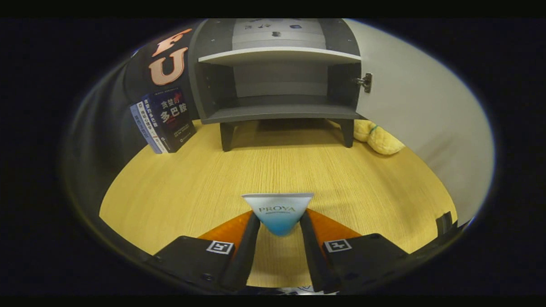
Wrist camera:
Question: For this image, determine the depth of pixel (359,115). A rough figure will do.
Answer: I'd estimate 32 centimetres.

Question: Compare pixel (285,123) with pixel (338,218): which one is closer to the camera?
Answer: Should be pixel (338,218).

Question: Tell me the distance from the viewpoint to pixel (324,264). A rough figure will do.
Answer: 6 centimetres or so.

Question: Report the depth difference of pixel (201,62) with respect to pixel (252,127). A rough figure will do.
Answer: Just about -27 centimetres.

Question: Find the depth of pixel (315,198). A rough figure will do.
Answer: Maybe 25 centimetres.

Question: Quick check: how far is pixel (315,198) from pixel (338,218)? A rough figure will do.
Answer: They're about 6 centimetres apart.

